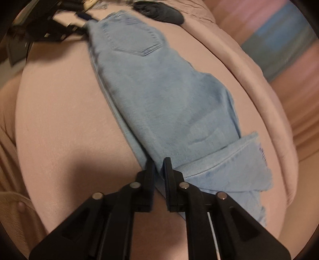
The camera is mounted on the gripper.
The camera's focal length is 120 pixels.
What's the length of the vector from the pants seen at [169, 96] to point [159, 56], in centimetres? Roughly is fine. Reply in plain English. The distance from the pants seen at [169, 96] to point [159, 56] is 11 centimetres.
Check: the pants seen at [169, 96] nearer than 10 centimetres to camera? nope
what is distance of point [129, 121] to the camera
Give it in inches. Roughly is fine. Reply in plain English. Measured from the camera, point [129, 121] is 6 inches away.
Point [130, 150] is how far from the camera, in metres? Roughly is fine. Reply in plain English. Point [130, 150] is at a depth of 0.14 metres.
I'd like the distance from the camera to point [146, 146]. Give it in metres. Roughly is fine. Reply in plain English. The z-distance from the camera to point [146, 146] is 0.15 metres.
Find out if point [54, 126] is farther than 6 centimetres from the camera yep
